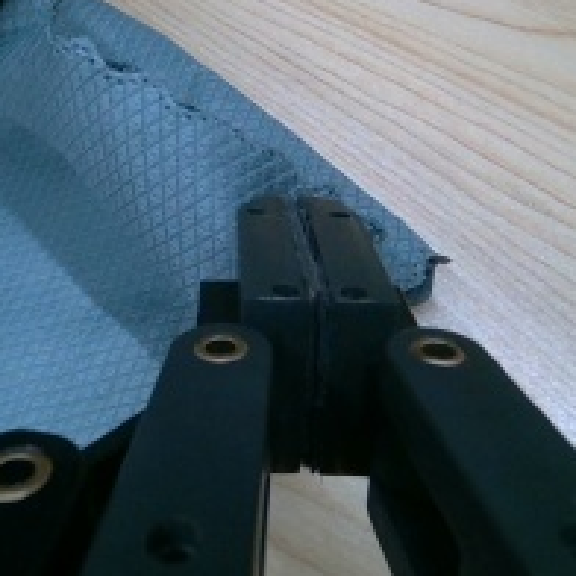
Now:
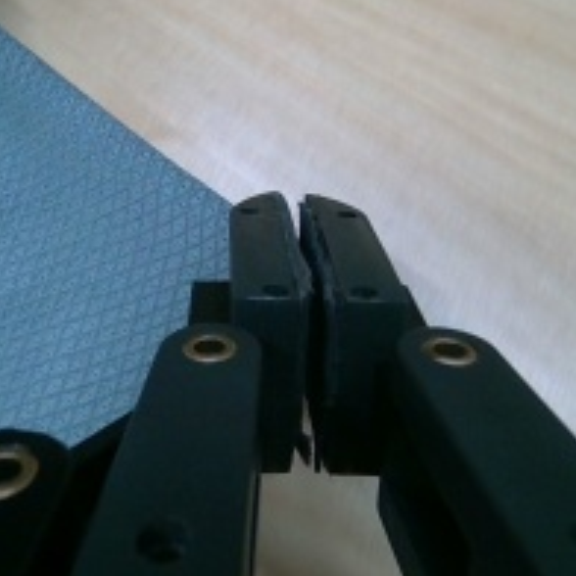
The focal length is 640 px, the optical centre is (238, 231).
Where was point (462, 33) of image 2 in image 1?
[444, 86]
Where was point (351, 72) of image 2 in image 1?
[345, 117]
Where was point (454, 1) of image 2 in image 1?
[438, 57]
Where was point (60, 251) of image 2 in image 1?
[92, 261]
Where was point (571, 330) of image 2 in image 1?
[518, 343]
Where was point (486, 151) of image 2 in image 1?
[457, 188]
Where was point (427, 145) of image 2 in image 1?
[407, 182]
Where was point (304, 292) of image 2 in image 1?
on the gripper
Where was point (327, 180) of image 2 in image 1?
hidden
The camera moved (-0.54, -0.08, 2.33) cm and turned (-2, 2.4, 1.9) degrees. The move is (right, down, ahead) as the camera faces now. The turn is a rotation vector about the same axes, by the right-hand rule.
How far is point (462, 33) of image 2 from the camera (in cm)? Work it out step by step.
Same point in image 1: (444, 86)
Lens distortion: small
Without the rotation = (444, 86) rotated by (2, -2.4, -1.9) degrees = (411, 58)
Shift in x = 411 - 462 = -51 px
Pixels from centre = 411 - 238 = 173 px
Depth = (focal length * move right - pixels from centre * move ahead) / shift = (640 * (-0.54) - 173 * 2.33) / (-51) = (-345.6 - 403.09) / (-51) = -748.69 / (-51) = 14.7 cm
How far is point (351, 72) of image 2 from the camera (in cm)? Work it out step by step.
Same point in image 1: (345, 117)
Lens distortion: small
Without the rotation = (345, 117) rotated by (2, -2.4, -1.9) degrees = (314, 91)
Shift in x = 314 - 351 = -37 px
Pixels from centre = 314 - 238 = 76 px
Depth = (focal length * move right - pixels from centre * move ahead) / shift = (640 * (-0.54) - 76 * 2.33) / (-37) = (-345.6 - 177.08) / (-37) = -522.68 / (-37) = 14.1 cm
